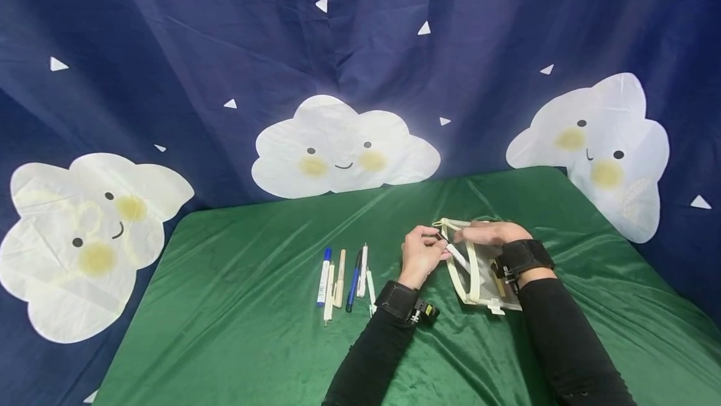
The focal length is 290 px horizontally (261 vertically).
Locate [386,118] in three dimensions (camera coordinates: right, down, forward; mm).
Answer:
(58, -204, 630)

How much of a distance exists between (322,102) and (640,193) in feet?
2.152

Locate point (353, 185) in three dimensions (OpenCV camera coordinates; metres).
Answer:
(-0.018, -0.050, 0.761)

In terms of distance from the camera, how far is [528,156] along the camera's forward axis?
0.725 m

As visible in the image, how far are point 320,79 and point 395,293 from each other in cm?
44.9

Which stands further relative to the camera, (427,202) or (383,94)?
(427,202)

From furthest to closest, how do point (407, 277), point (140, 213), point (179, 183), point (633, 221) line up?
point (179, 183) → point (140, 213) → point (633, 221) → point (407, 277)

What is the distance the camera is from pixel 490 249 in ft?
1.719

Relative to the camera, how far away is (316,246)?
650 mm

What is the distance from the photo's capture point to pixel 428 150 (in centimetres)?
69.4

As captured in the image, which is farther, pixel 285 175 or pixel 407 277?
pixel 285 175

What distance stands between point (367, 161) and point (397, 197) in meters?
0.125

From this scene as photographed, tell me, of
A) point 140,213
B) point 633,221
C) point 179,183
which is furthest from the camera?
point 179,183

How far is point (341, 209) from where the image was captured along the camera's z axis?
0.726 metres

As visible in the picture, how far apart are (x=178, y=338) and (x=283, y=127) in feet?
1.626

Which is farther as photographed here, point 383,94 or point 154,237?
point 154,237

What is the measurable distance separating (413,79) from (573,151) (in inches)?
18.01

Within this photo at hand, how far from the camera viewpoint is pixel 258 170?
70.7cm

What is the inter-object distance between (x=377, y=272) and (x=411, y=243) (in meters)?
0.123

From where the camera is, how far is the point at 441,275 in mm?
561

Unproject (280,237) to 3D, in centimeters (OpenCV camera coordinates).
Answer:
(-18.5, 8.9, 68.3)

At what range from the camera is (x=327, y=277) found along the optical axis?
585 mm

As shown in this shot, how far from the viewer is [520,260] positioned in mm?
420
